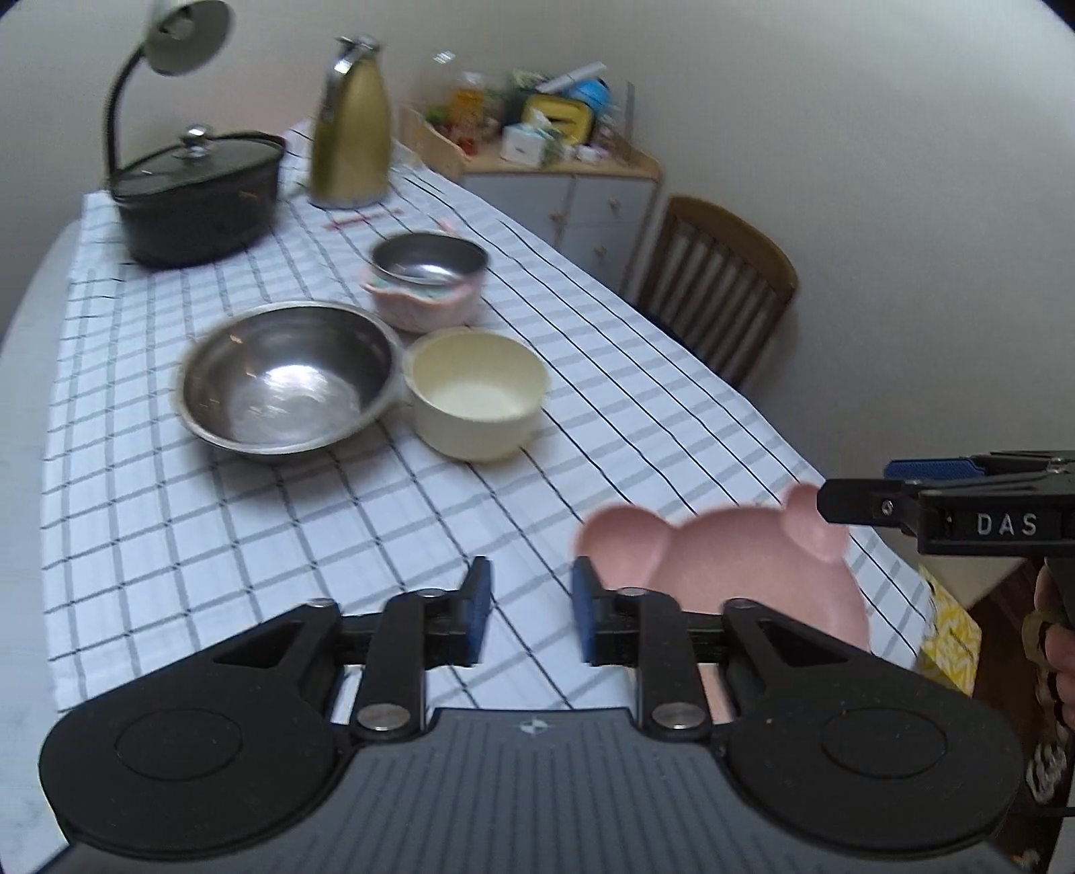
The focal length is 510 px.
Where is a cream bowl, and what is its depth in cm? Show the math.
Pixel: (479, 386)
Edges: (406, 377), (540, 412)
Span in pixels = √((540 - 406)² + (412 - 377)²) = 138 px
Actual span ≈ 10.4 cm
Depth = focal length · actual span / span in pixels = 510 · 10.4 / 138 = 38.4 cm
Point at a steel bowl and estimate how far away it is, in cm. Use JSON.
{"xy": [427, 259], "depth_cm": 50.5}
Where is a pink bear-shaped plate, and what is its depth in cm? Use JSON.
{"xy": [781, 559], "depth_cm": 33.3}
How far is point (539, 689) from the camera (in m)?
0.274
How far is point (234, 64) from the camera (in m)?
0.641
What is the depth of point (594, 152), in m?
1.054
